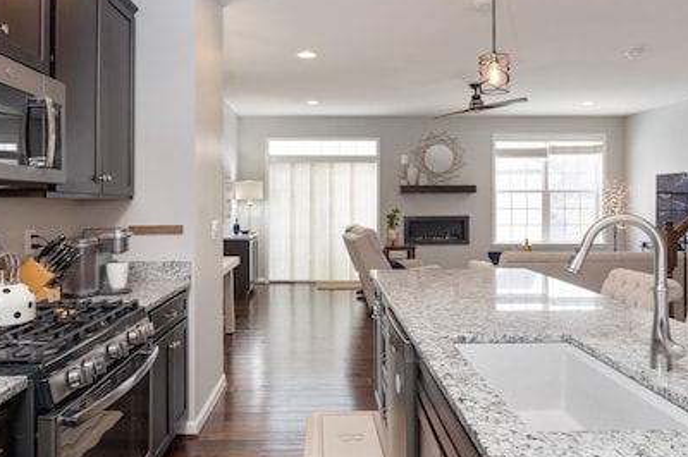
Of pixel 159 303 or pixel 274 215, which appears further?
pixel 274 215

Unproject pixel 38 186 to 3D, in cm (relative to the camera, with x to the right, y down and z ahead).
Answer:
(-117, -16, 203)

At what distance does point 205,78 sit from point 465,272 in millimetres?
1938

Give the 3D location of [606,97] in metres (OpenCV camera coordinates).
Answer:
(3.45, -1.74, 7.00)

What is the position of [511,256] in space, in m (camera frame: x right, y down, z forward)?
(1.40, 0.23, 4.51)

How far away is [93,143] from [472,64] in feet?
13.1

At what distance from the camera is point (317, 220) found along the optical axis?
852cm

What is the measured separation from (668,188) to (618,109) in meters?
1.47

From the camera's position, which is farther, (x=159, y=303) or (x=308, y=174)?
(x=308, y=174)

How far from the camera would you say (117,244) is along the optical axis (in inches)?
103

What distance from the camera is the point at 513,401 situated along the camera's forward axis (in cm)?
163

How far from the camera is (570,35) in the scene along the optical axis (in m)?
4.39

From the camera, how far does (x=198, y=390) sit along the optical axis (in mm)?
3042

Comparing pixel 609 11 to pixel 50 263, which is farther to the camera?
pixel 609 11

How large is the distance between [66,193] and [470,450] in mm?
1874

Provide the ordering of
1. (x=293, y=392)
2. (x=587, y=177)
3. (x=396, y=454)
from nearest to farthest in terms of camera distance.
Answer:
(x=396, y=454) < (x=293, y=392) < (x=587, y=177)

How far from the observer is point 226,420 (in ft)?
10.4

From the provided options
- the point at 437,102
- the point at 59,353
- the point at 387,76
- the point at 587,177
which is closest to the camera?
the point at 59,353

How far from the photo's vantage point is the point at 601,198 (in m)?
8.71

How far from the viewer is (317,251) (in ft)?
28.0

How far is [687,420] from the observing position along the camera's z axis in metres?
1.07

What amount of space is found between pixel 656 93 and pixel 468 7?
14.2 feet

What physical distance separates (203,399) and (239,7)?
2610mm
